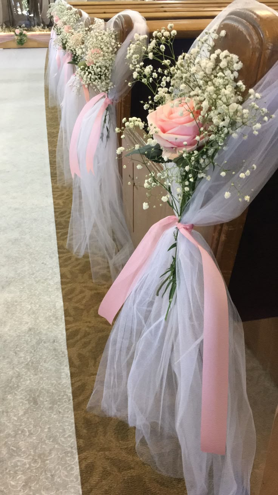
> Depth to the white flower cluster at 198,101, please.
85.1 cm
> Depth to the green leaf at 149,153, please.
92.8 cm
> Depth to the white netting drape at 105,180, please.
160.1 cm
